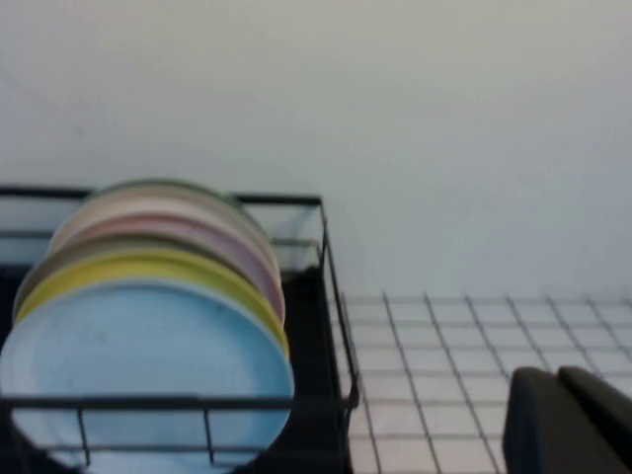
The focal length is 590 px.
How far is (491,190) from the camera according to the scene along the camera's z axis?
0.604 m

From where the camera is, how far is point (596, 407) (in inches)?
3.76

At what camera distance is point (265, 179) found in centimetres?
57.4

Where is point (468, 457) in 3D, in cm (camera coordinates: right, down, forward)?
(13.5, 18.1, 50.6)

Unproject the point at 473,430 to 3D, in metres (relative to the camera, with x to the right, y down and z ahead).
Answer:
(0.146, 0.165, 0.532)

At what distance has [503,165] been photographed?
0.588 meters

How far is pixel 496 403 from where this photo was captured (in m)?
0.561

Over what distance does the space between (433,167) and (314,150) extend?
0.390 ft

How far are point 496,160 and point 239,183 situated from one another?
25.0 centimetres

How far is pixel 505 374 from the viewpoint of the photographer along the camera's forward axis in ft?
1.946

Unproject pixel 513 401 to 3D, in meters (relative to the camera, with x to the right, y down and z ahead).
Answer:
(0.038, 0.029, 0.111)

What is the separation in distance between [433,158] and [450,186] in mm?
39

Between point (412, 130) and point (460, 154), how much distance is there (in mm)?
57

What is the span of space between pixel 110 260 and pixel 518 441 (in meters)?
0.320

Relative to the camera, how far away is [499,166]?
58.8 cm

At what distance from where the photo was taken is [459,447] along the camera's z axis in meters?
0.514

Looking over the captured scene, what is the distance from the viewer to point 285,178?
575 millimetres
